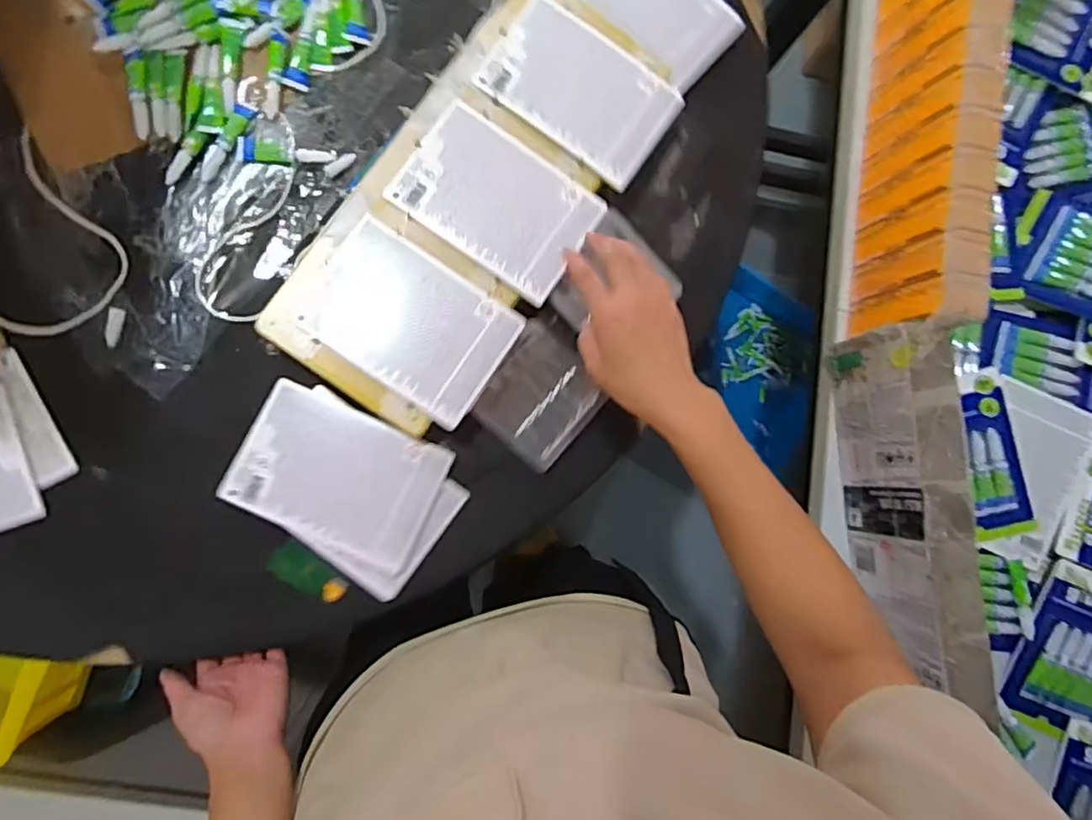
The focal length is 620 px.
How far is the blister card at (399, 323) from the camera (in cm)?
53.9
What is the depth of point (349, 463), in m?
0.55
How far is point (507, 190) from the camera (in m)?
0.55
